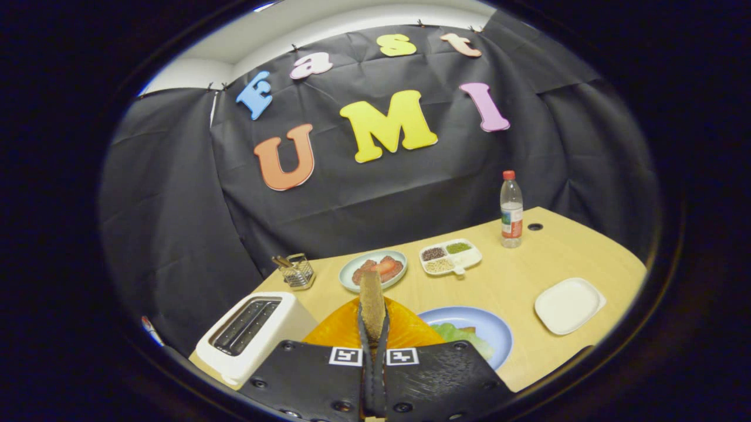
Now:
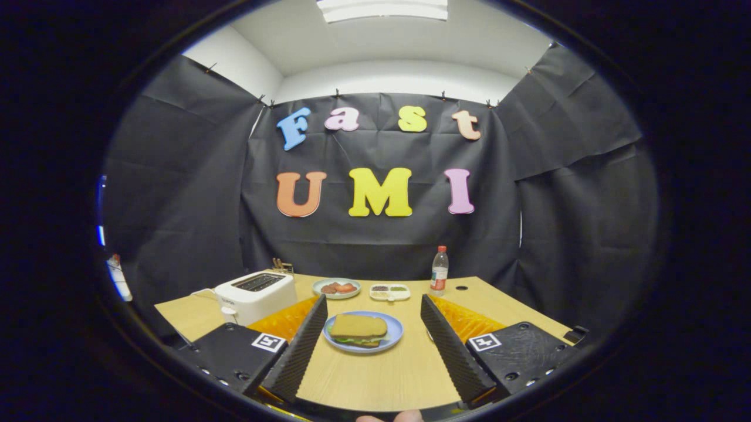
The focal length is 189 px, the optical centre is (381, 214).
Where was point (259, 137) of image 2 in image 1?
[221, 121]
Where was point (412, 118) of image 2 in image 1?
[396, 44]
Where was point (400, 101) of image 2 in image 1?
[373, 33]
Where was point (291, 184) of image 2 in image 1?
[273, 151]
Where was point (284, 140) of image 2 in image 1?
[250, 111]
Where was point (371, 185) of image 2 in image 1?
[373, 119]
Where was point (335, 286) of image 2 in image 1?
[371, 268]
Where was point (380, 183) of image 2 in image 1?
[384, 113]
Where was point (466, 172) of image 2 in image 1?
[484, 86]
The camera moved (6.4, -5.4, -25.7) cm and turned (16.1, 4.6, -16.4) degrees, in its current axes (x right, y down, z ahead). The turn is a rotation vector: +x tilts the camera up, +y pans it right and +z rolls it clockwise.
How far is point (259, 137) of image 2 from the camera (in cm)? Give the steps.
In image 1: (221, 121)
Lens distortion: too large to triangulate
Depth by eye ≈ 96.7 cm
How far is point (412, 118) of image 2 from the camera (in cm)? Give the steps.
In image 1: (396, 44)
Lens distortion: too large to triangulate
Depth by eye ≈ 104.4 cm
